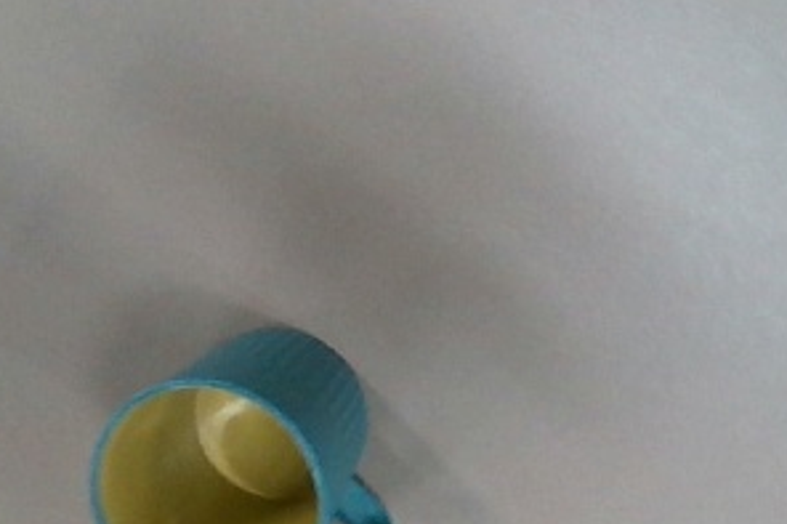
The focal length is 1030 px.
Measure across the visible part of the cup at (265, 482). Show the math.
Real span ≈ 9.4 cm
Opposite edges: (96, 520), (358, 462)
Span in pixels = √((358 − 96)² + (520 − 462)²) = 268 px
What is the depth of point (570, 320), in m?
0.397
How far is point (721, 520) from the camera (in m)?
0.405
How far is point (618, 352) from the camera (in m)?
0.397
